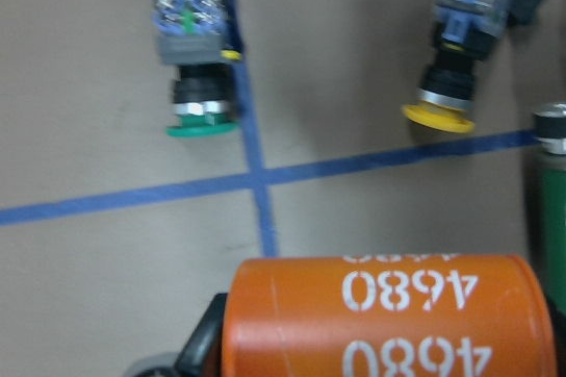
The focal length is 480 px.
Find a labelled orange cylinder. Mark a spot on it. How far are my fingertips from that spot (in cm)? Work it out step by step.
Where the fingertips would meet: pixel (373, 302), depth ≈ 16.0 cm
Labelled orange cylinder: pixel (440, 315), depth ≈ 11.5 cm
Ahead = object depth − fingertip depth = 11.5 − 16.0 = -4.5 cm
Right of the fingertips ≈ 1.3 cm
Down from the fingertips ≈ -1.3 cm
Straight-line distance = √(ahead² + right² + down²) = √((-4.5)² + 1.3² + (-1.3)²) = 4.9 cm
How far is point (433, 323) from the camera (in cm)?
11.4
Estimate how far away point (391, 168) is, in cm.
28.9
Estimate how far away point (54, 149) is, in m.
0.277
